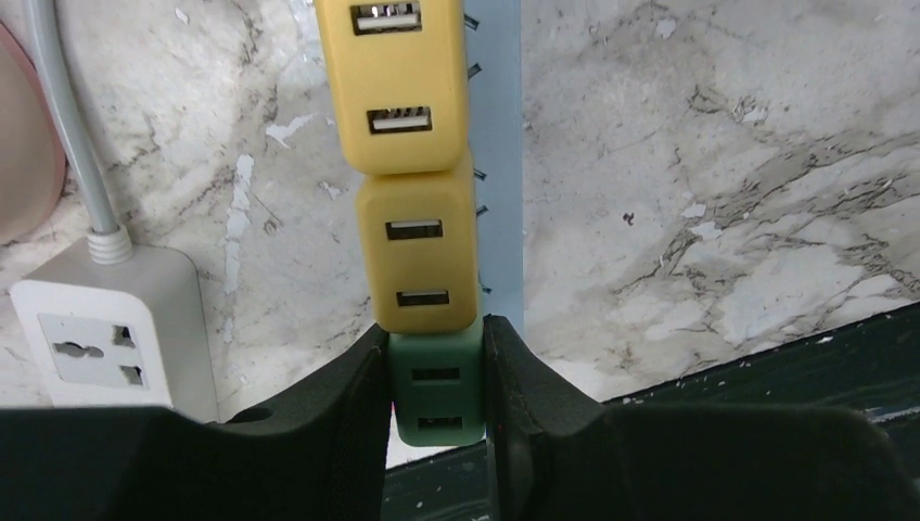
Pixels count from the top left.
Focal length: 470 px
After releasing the blue power strip near (498, 163), which way in the camera image should the wrist move to get to the white power strip near (109, 331), left or right?
(a) left
(b) right
a

If a cloth were dragged sideways across the view toward the left, which would be the final one it met, the green plug or the white power strip near (109, 331)?
(a) the white power strip
(b) the green plug
a

